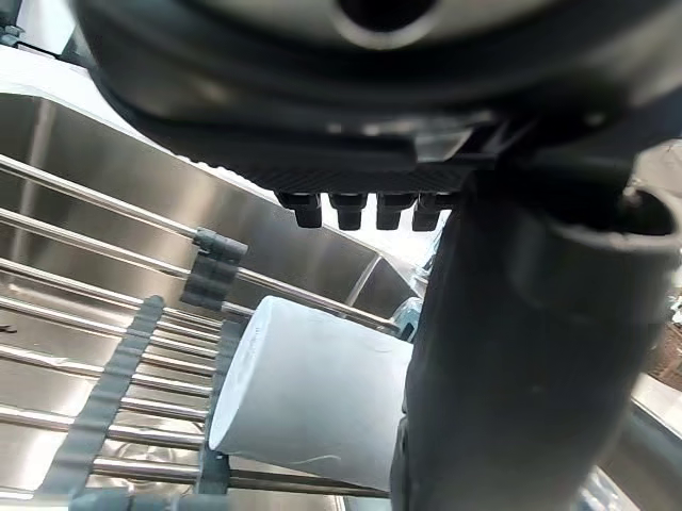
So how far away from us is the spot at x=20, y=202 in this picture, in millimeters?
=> ~286 mm.
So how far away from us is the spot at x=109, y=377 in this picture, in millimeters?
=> ~156 mm.
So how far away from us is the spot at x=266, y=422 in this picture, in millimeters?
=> ~136 mm.
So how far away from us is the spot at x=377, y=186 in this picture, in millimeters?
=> ~73 mm.
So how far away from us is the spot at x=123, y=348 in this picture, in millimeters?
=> ~171 mm.
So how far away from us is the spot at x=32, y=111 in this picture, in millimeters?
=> ~271 mm.
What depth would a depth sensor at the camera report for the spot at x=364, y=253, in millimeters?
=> ~442 mm.
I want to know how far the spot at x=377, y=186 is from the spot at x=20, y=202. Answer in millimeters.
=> ~383 mm.
